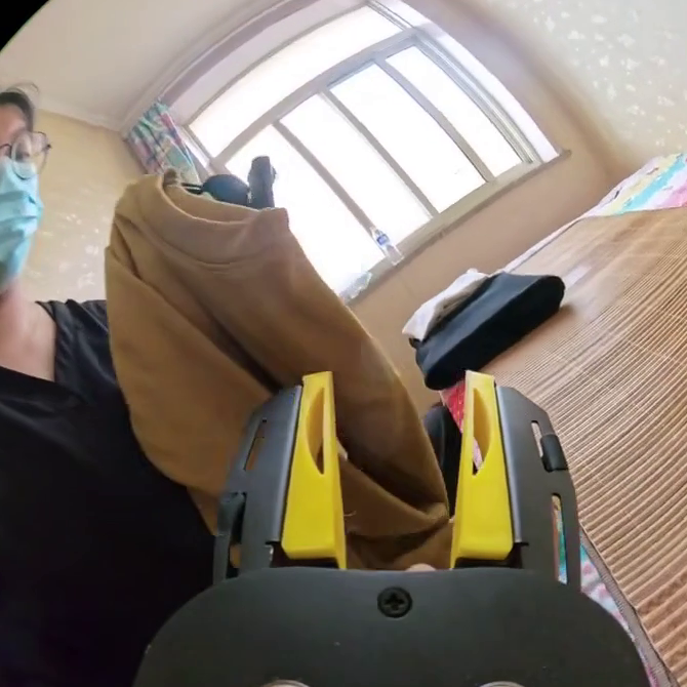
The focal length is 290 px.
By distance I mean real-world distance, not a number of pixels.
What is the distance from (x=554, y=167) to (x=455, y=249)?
0.94m

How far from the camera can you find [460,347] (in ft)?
2.23

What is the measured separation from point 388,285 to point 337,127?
129.3cm

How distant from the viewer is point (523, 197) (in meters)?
1.51

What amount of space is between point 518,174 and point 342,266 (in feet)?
4.50

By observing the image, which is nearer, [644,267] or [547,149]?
[644,267]

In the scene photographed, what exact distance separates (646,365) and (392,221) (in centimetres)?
186.0

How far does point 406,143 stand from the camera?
1.79m

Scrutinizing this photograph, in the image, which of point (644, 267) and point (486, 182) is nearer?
point (644, 267)

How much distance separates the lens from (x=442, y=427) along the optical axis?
60.6 centimetres

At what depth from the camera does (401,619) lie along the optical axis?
0.03m

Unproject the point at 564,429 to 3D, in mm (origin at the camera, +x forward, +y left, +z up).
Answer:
(311, -306, -114)

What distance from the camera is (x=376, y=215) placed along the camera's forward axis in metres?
1.92

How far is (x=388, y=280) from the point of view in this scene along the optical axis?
6.193 feet

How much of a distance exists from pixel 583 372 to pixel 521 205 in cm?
167.5

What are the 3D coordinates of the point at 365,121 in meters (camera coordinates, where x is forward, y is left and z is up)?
(1.821, -0.090, 1.658)

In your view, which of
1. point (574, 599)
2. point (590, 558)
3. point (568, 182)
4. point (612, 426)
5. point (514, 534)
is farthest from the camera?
point (568, 182)

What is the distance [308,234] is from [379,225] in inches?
20.42

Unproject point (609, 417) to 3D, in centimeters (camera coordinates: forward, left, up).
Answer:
(26.0, -34.4, -8.8)

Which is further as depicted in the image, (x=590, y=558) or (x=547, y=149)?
(x=547, y=149)

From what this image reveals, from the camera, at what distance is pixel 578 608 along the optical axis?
26 mm

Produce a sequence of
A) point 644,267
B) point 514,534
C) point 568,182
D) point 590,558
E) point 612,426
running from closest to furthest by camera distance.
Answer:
point 514,534
point 590,558
point 612,426
point 644,267
point 568,182

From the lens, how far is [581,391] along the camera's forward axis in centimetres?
33.6
